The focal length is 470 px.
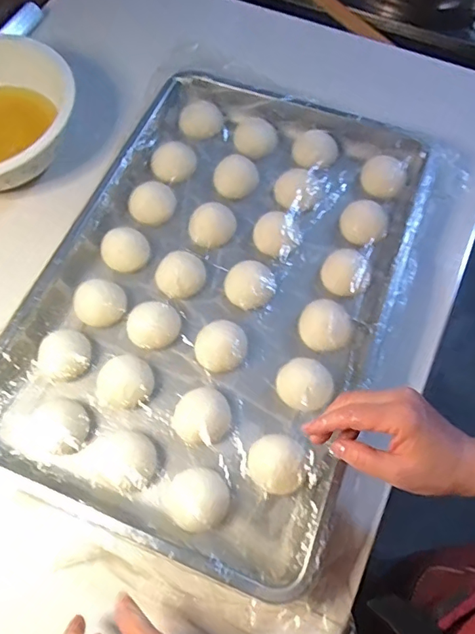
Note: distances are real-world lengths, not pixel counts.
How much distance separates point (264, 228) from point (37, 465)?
0.371 meters

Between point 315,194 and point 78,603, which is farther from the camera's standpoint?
point 315,194

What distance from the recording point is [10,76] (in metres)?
0.677

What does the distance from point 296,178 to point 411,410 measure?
14.68 inches

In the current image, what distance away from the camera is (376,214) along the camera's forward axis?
59.6 cm

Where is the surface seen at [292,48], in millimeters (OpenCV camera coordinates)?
(93, -451, 783)

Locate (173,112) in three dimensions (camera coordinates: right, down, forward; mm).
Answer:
(-93, -296, 673)

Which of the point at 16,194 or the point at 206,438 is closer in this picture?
the point at 206,438

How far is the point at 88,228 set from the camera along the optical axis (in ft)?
1.906

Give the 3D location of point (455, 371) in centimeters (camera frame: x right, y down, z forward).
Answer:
(71.3, 17.9, 152.2)

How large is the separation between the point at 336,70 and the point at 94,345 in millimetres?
604

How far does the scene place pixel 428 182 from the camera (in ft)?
1.952

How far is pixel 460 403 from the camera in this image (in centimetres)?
149.6

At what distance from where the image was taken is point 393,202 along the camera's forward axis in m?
0.611

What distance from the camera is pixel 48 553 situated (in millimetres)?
472

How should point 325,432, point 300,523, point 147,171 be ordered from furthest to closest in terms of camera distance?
point 147,171 > point 300,523 > point 325,432

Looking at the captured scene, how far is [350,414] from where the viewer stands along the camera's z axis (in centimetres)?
38.5

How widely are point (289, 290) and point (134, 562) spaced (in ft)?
1.131

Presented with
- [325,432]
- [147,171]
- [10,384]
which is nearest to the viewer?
[325,432]

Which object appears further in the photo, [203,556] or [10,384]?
[10,384]

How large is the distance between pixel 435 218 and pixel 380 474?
384 millimetres

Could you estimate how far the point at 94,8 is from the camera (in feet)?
2.534

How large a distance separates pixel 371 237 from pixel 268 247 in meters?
0.133
